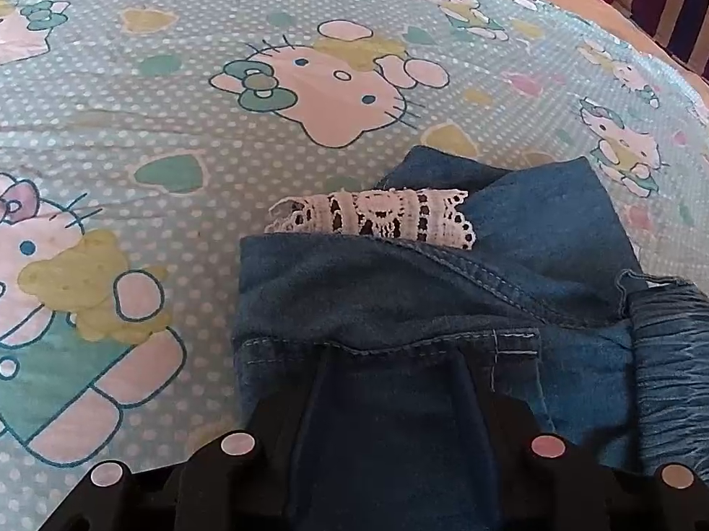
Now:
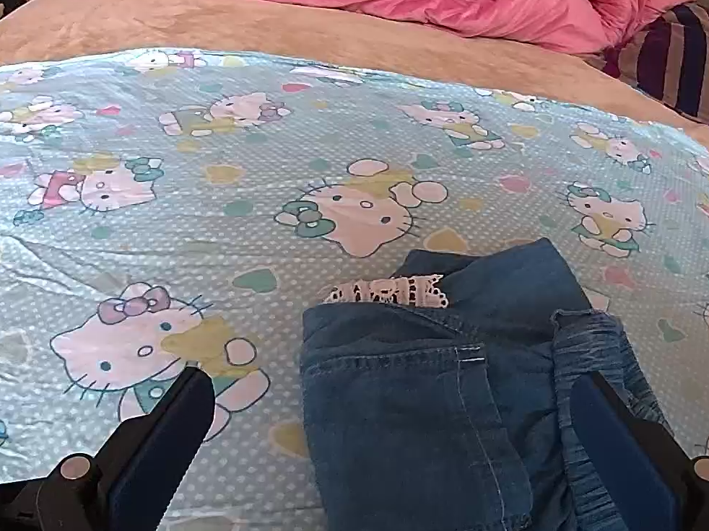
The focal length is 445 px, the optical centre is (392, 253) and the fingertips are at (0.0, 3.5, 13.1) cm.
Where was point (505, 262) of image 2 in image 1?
[542, 184]
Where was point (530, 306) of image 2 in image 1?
[573, 252]
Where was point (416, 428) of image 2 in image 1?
[442, 468]
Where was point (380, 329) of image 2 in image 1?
[379, 289]
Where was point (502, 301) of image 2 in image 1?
[542, 242]
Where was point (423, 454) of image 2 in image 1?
[454, 515]
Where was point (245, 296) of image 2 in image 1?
[152, 197]
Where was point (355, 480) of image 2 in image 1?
out of view
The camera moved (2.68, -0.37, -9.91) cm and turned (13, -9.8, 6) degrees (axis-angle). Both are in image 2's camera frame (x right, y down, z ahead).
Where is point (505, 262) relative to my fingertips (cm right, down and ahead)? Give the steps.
Same point in image 1: (542, 184)
Lens distortion: small
With the camera's turn undone = (542, 184) rotated by (-13, 9.8, -6) degrees = (627, 264)
Disparity in x = 627 − 505 = 122 px
Pixels from centre = 627 − 392 = 235 px
Depth = (focal length × move right − pixels from centre × move ahead) ÷ disparity = (445 × 2.68 − 235 × (-9.91)) ÷ 122 = (1192.6 − (-2328.85)) ÷ 122 = 3521.45 ÷ 122 = 28.9 cm
Right of the camera ≈ 7.5 cm
Down from the camera ≈ 0.6 cm
From the fingertips = (right, down, depth) − fingertips = (7.5, 0.6, 28.9) − (0.0, 3.5, 13.1) = (7.5, -2.9, 15.8) cm
Between the fingers? no
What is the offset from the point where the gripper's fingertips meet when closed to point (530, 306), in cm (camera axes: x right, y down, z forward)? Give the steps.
Same point in image 1: (573, 252)
Lens distortion: small
With the camera's turn undone = (573, 252) rotated by (-13, 9.8, -6) degrees = (679, 334)
Disparity in x = 679 − 530 = 149 px
Pixels from centre = 679 − 392 = 287 px
Depth = (focal length × move right − pixels from centre × move ahead) ÷ disparity = (445 × 2.68 − 287 × (-9.91)) ÷ 149 = (1192.6 − (-2844.17)) ÷ 149 = 4036.77 ÷ 149 = 27.1 cm
Right of the camera ≈ 8.7 cm
Down from the camera ≈ 3.4 cm
From the fingertips = (right, down, depth) − fingertips = (8.7, 3.4, 27.1) − (0.0, 3.5, 13.1) = (8.7, -0.1, 14.0) cm
Between the fingers? no
